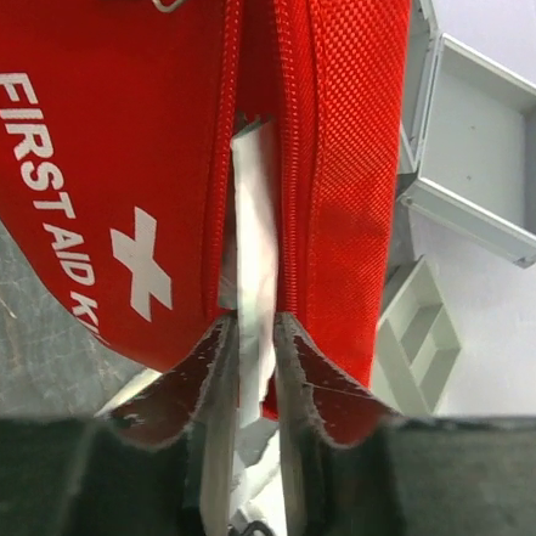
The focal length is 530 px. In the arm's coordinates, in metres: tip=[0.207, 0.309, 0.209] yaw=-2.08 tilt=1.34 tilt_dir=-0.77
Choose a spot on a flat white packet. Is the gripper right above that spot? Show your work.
Flat white packet: pixel (253, 237)
Where the gripper would land: (156, 341)
Gap right in the image ≈ -0.022 m (measured parallel to the ground, though from here the point appears right of the landing spot)
Gap up in the image ≈ 0.014 m
Image right, in the arm's axes = (cos(yaw), sin(yaw)) = (cos(-2.08), sin(-2.08)) = (-0.487, -0.873)
Image up, in the arm's axes = (-sin(yaw), cos(yaw)) = (0.873, -0.487)
Move = gap right × image right + gap up × image up = -0.022 × (-0.487, -0.873) + 0.014 × (0.873, -0.487) = (0.023, 0.012) m
New position = tip + move = (0.207, 0.309) + (0.023, 0.012) = (0.230, 0.321) m
Length of the move = √(0.023² + 0.012²) = 0.026 m
Lined up (within 0.02 m)? 0.026 ≥ 0.02, so no
